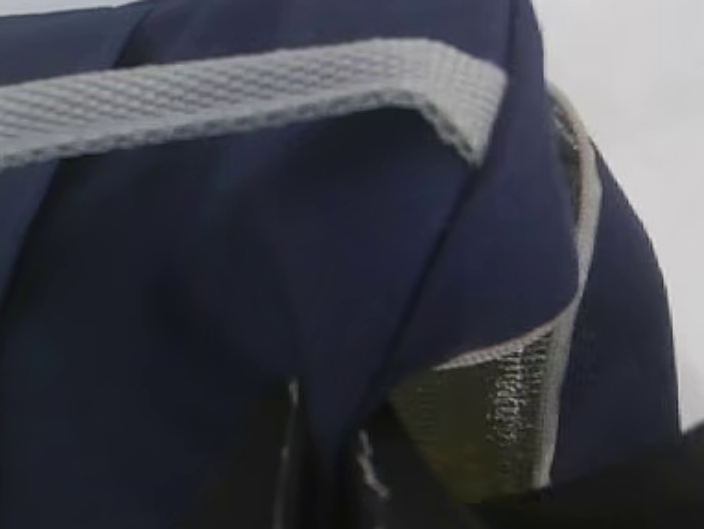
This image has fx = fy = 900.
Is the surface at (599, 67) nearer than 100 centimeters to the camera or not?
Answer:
yes
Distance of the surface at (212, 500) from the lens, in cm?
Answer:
Maybe 8.8 centimeters.
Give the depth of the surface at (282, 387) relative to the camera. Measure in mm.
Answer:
Somewhere near 114 millimeters.
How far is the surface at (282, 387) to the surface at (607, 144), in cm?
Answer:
I get 42.9 centimeters.
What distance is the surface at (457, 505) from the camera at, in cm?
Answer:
Maybe 8.8 centimeters.
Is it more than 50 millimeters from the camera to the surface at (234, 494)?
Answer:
yes
